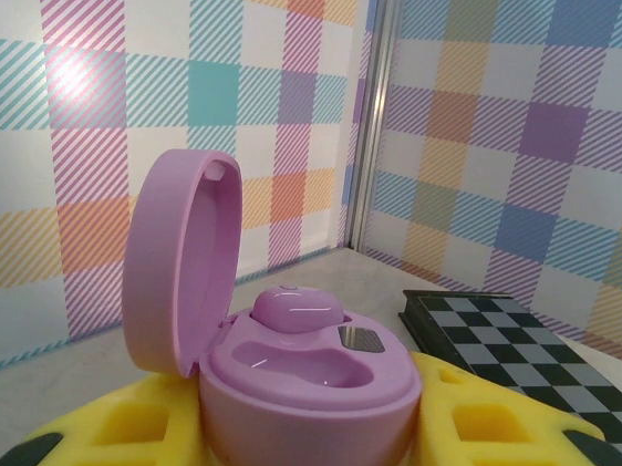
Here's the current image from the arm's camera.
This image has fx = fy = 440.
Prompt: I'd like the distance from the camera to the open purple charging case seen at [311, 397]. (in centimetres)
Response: Approximately 6 centimetres

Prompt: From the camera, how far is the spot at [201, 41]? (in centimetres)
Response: Approximately 57 centimetres

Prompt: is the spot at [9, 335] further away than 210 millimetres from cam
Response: Yes

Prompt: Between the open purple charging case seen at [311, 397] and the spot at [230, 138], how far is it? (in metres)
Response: Approximately 0.63 metres

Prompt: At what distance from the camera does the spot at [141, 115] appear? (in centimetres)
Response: Approximately 54 centimetres

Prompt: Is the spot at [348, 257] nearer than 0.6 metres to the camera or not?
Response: No

